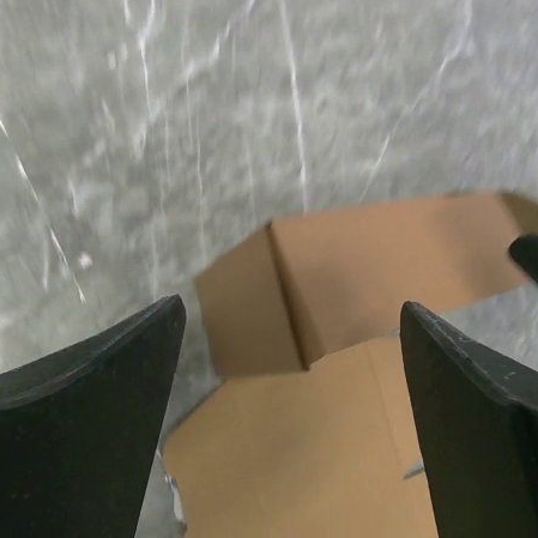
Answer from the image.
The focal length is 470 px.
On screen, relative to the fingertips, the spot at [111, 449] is lower.
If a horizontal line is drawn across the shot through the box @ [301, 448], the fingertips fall above it.
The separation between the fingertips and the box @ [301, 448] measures 0.17 m.
